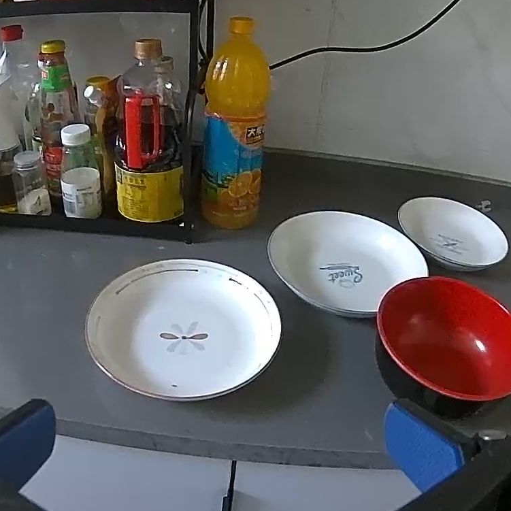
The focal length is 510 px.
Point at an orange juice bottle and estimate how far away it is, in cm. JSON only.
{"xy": [236, 82], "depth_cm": 58.2}
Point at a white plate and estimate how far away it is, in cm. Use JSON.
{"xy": [176, 328], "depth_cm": 56.1}
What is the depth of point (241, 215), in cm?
70.4
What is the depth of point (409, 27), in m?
0.663
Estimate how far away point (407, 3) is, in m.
0.638
